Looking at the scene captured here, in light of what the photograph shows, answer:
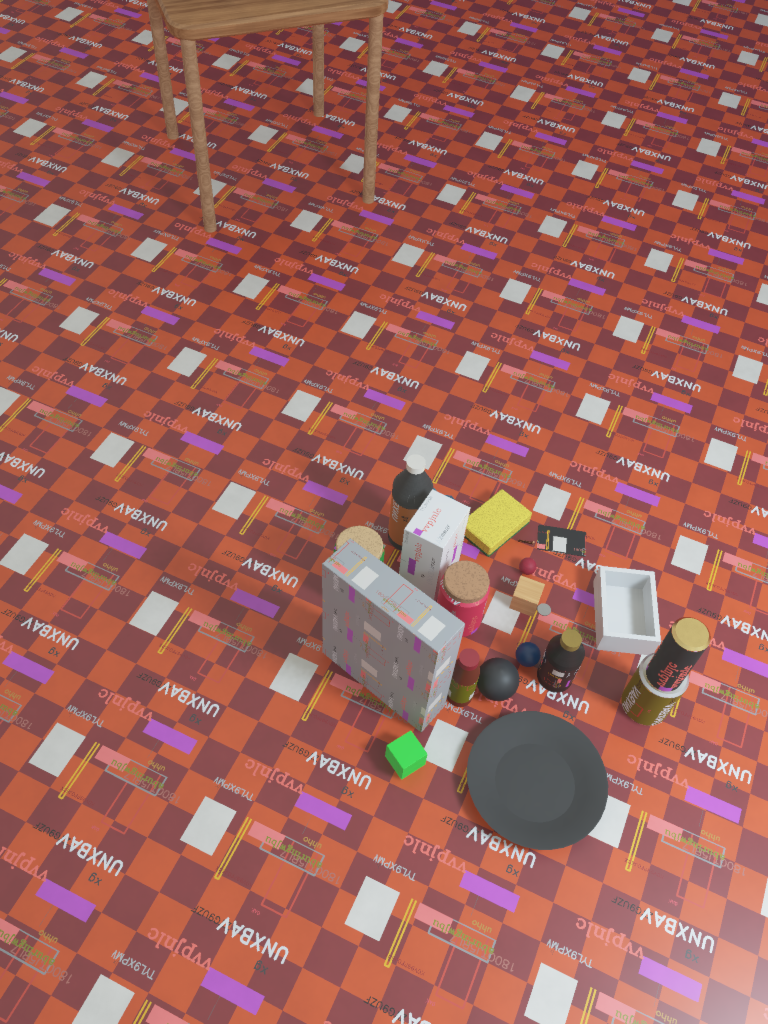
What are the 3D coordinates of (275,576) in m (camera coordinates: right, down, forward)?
(-0.183, 0.109, 1.548)

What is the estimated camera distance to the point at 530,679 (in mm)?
1459

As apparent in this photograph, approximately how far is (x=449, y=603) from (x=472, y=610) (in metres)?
0.038

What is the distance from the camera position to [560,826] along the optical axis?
131.5cm

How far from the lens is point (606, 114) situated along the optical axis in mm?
2446

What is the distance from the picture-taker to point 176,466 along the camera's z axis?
167.5cm

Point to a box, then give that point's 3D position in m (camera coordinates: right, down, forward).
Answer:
(433,542), at (0.075, 0.046, 1.395)

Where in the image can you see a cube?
(526, 596)

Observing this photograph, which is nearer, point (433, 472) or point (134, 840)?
point (134, 840)

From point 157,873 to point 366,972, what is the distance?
312mm

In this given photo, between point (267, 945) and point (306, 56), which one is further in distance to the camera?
point (306, 56)

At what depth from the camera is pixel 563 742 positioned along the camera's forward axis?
1.388m

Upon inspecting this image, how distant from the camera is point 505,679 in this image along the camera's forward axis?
1.388m

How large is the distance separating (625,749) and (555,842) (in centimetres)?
19.6

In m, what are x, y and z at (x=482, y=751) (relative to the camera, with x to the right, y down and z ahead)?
(0.147, 0.357, 1.368)

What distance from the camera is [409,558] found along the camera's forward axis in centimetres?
146.1

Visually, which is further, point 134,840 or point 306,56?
point 306,56

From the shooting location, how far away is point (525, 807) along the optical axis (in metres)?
1.334

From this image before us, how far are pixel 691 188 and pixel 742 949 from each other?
1.750 m
